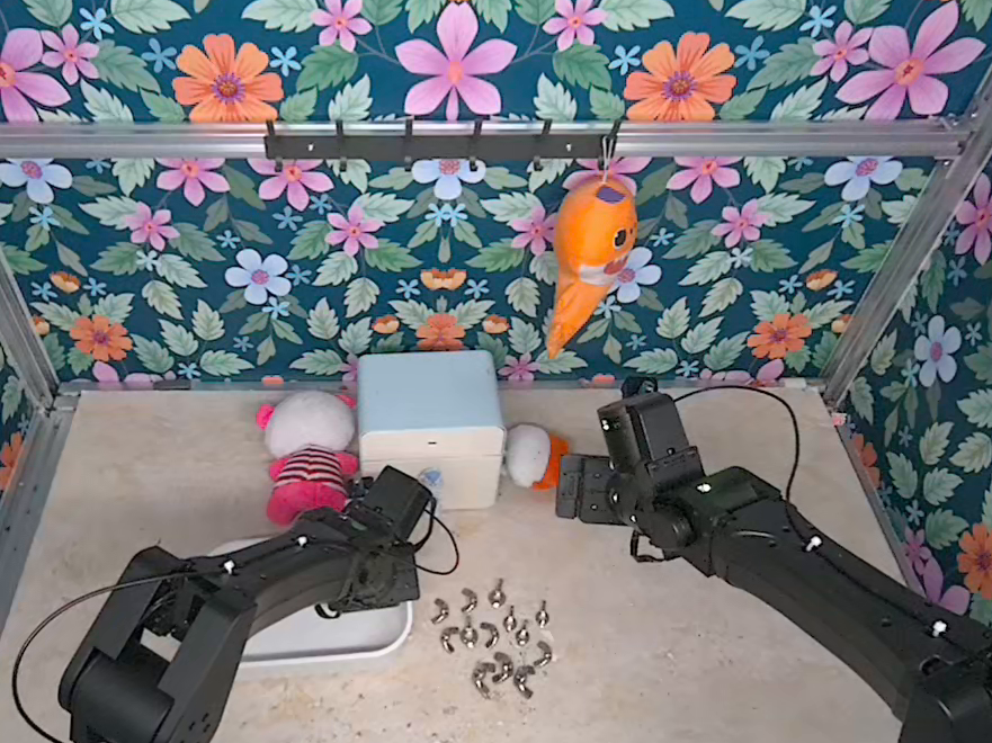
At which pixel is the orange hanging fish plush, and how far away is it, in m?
(598, 211), 0.935 m
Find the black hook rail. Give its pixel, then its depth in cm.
(545, 148), 93.4 cm
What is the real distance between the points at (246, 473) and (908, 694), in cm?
83.7
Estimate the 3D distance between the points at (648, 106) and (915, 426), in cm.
55.4
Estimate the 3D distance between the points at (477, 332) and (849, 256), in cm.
50.1
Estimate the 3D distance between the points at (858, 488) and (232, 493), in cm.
84.7
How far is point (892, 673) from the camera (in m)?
0.493
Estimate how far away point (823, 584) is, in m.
0.544
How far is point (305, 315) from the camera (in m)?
1.172
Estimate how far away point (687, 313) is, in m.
1.172
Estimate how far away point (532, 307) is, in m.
1.161
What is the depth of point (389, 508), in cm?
80.0
